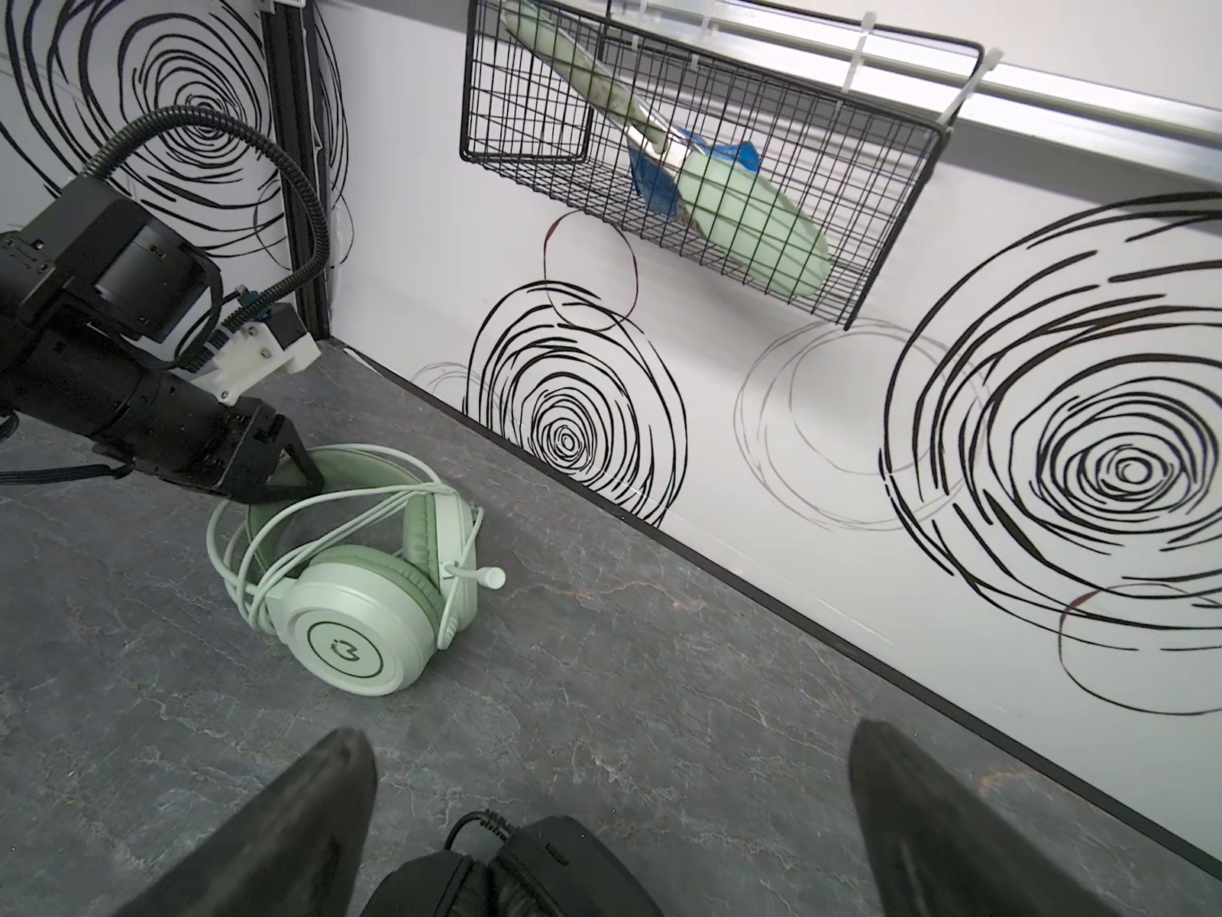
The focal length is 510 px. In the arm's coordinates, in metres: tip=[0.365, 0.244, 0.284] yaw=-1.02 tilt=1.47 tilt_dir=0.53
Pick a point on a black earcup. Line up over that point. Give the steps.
Black earcup: pixel (512, 872)
Going straight down, the gripper lands: below the image
Gap right in the image ≈ -0.003 m
Gap up in the image ≈ 0.051 m
Image right, in the arm's axes = (cos(yaw), sin(yaw)) = (cos(-1.02), sin(-1.02)) = (0.523, -0.852)
Image up, in the arm's axes = (-sin(yaw), cos(yaw)) = (0.852, 0.523)
Move = gap right · image right + gap up · image up = -0.003 · (0.523, -0.852) + 0.051 · (0.852, 0.523) = (0.042, 0.029) m
Target = tip + move = (0.365, 0.244) + (0.042, 0.029) = (0.407, 0.273) m
Length of the move = √(0.042² + 0.029²) = 0.051 m
Lined up already (within 0.02 m)? 0.051 ≥ 0.02, so no
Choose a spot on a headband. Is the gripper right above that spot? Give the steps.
Headband: pixel (370, 469)
Going straight down, the gripper lands: below the image
Gap right in the image ≈ -0.154 m
Gap up in the image ≈ 0.287 m
Image right, in the arm's axes = (cos(yaw), sin(yaw)) = (cos(-1.02), sin(-1.02)) = (0.523, -0.852)
Image up, in the arm's axes = (-sin(yaw), cos(yaw)) = (0.852, 0.523)
Move = gap right · image right + gap up · image up = -0.154 · (0.523, -0.852) + 0.287 · (0.852, 0.523) = (0.164, 0.281) m
Target = tip + move = (0.365, 0.244) + (0.164, 0.281) = (0.529, 0.525) m
Length of the move = √(0.164² + 0.281²) = 0.325 m
Lined up (within 0.02 m)? 0.325 ≥ 0.02, so no
